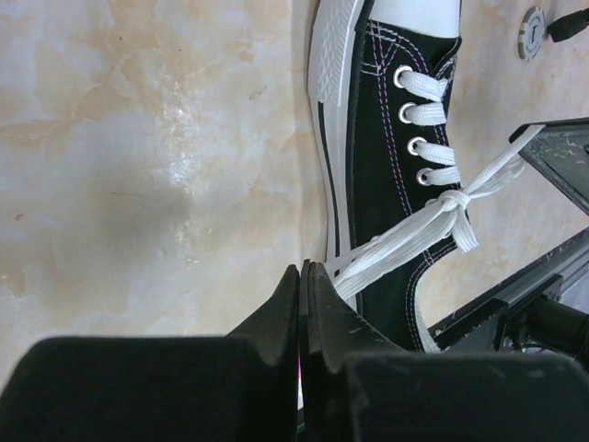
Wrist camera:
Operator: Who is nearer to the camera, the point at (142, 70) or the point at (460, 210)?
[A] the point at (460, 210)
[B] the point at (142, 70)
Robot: B
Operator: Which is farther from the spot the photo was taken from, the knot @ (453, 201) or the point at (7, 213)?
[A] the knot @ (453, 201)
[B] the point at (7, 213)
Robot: A
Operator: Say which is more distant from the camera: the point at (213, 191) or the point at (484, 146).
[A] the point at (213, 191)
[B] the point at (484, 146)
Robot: B
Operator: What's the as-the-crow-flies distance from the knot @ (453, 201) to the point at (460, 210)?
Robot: 0.8 cm
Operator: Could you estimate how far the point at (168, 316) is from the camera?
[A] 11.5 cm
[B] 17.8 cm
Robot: B
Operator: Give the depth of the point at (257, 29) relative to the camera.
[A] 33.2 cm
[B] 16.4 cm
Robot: B
